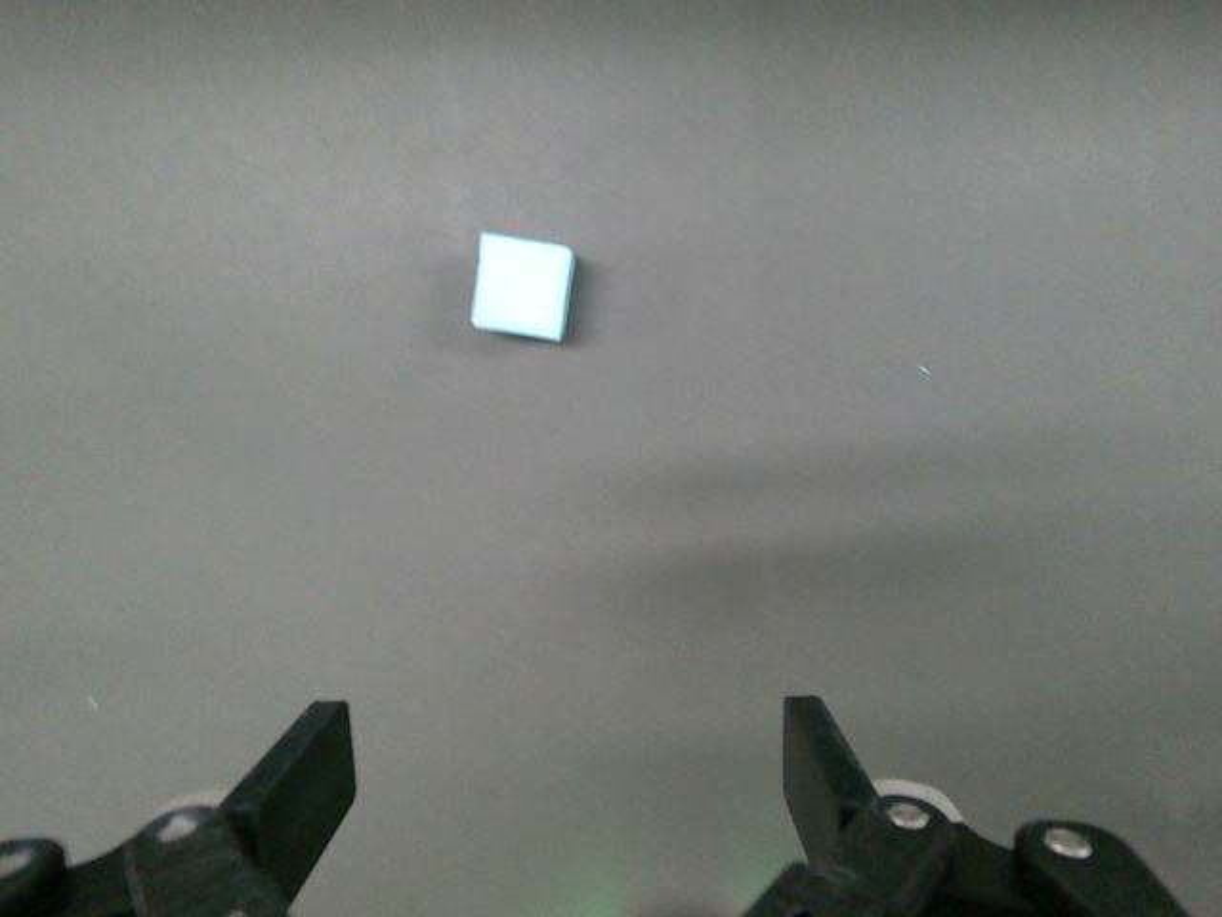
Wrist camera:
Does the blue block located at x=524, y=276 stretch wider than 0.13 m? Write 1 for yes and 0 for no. 0
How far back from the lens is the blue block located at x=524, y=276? 472 mm.
